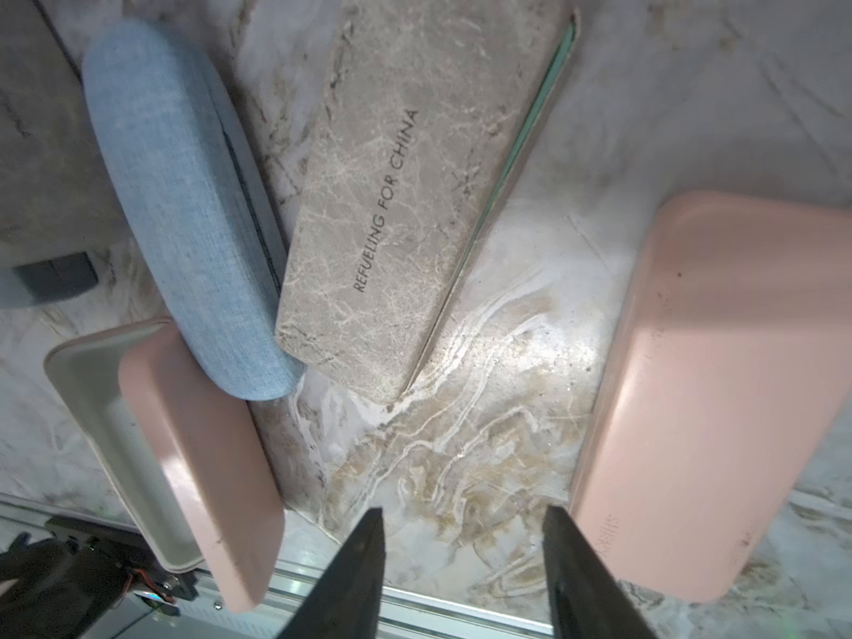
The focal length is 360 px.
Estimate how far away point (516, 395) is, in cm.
18.5
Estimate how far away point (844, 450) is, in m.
0.15
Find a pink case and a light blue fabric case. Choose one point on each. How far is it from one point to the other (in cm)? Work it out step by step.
Pink case: at (766, 299), depth ≈ 11.2 cm
Light blue fabric case: at (167, 126), depth ≈ 14.0 cm
Gap across the image ≈ 21.8 cm
Depth gap = 14.0 - 11.2 = 2.8 cm
Total distance = √(gap across the image² + depth gap²) = √(21.8² + 2.8²) = 22.0 cm
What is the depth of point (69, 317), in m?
0.26
